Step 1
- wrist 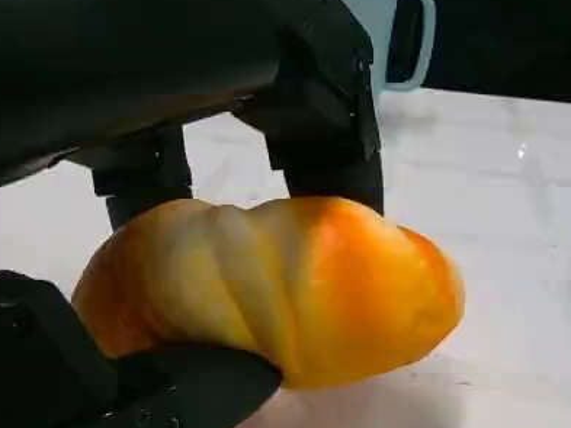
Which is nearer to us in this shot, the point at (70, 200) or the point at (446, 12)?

the point at (70, 200)

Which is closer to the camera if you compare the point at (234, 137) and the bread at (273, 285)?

the bread at (273, 285)

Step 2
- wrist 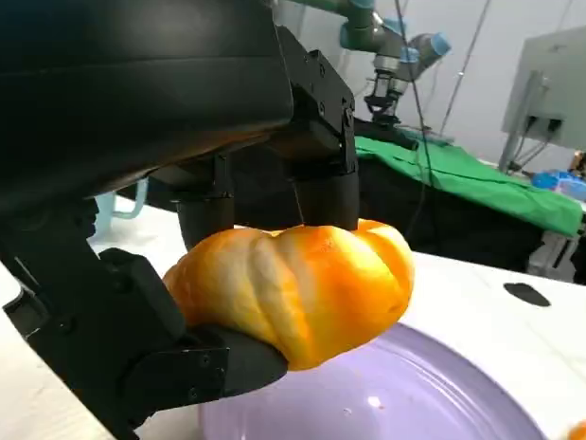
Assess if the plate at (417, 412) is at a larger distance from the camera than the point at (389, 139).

no

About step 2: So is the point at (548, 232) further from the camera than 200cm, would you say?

no

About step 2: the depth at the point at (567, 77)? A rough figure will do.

111cm

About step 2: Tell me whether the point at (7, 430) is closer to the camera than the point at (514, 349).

yes

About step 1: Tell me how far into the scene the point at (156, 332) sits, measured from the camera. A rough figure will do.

12cm

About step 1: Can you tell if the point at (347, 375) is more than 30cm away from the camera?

no

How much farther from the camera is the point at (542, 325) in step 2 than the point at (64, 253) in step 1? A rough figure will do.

17cm

